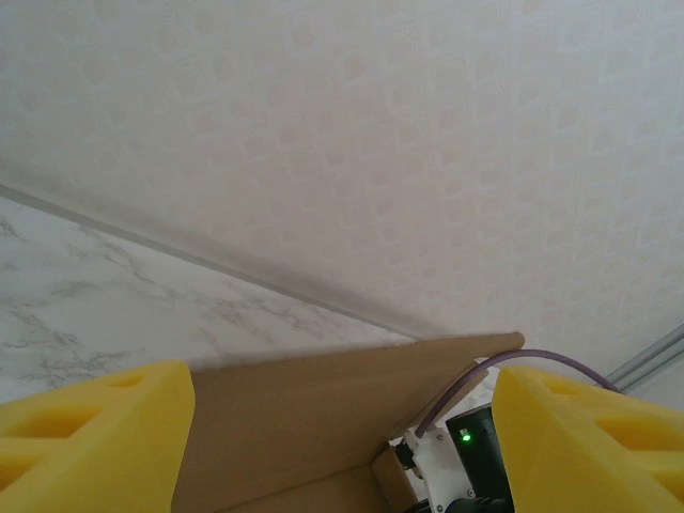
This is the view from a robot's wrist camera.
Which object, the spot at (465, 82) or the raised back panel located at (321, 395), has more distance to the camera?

The spot at (465, 82).

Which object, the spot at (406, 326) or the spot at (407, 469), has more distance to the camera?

The spot at (406, 326).

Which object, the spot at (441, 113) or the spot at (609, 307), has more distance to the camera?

The spot at (609, 307).

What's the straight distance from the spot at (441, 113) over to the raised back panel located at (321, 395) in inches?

14.3 in.

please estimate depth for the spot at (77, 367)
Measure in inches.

16.4 in.

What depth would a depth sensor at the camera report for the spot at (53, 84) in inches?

18.7 in.

